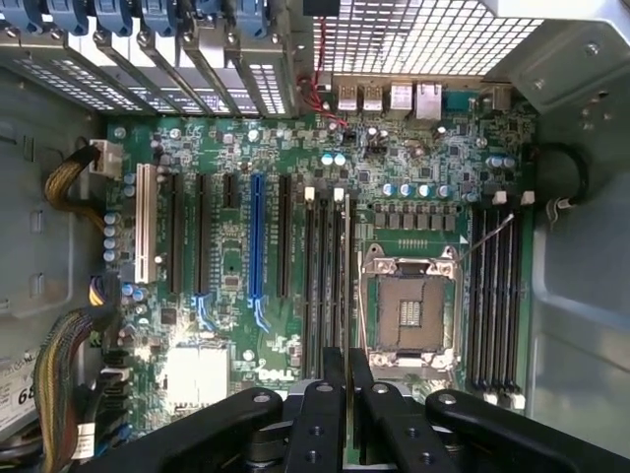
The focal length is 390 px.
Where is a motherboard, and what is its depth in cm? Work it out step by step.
Location: (268, 241)
Endpoints: (121, 276), (530, 245)
Span in the image = √((530 − 121)² + (276 − 245)²) = 410 px
Actual span ≈ 30.6 cm
Distance from the camera = focal length × actual span ÷ span in the image = 390 × 30.6 ÷ 410 = 29.1 cm
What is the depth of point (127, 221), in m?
0.29
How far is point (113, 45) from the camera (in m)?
0.18
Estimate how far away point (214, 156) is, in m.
0.29
